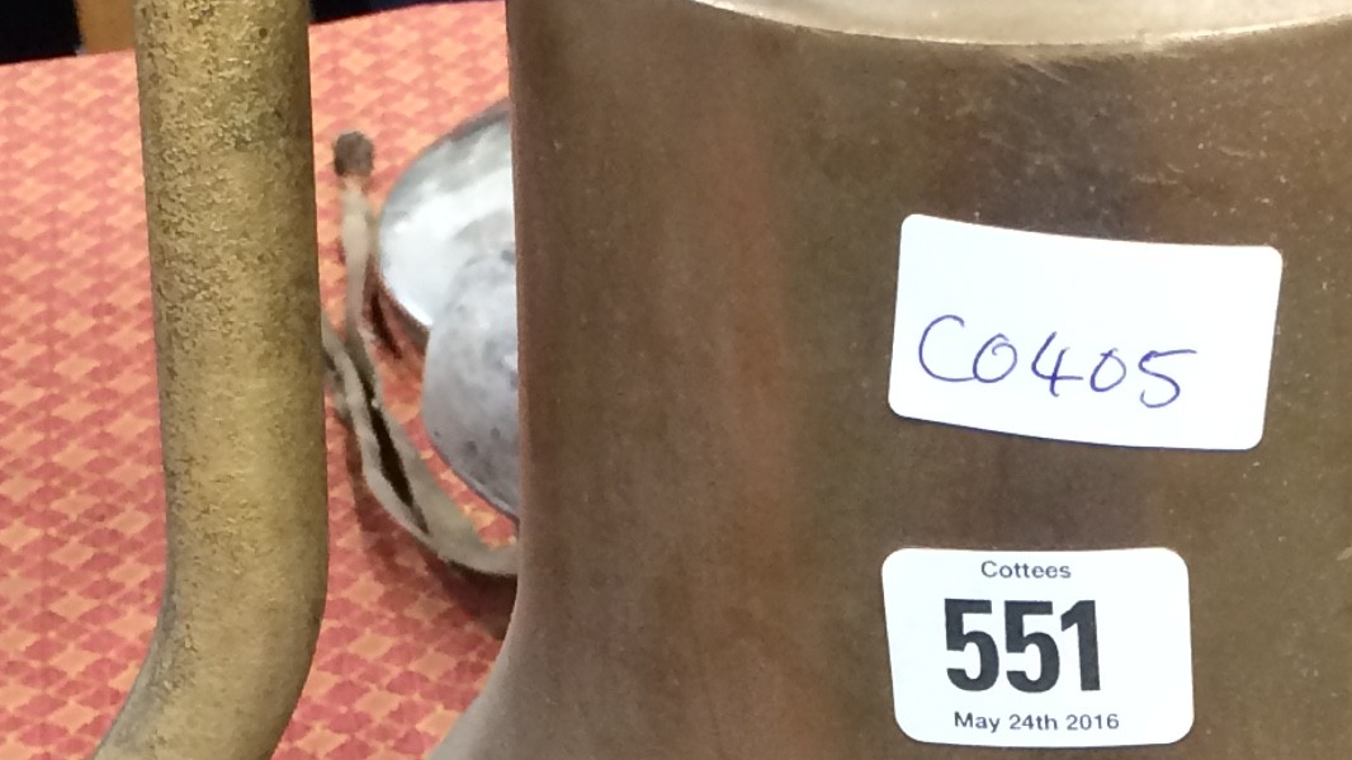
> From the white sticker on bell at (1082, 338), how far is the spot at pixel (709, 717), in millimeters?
about 72 millimetres
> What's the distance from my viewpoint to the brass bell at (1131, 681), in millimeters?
about 643 millimetres
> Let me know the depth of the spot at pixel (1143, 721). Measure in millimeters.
about 646 millimetres
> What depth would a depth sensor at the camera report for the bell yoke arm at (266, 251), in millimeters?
about 689 millimetres
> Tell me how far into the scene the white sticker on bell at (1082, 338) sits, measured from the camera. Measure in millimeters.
about 624 millimetres
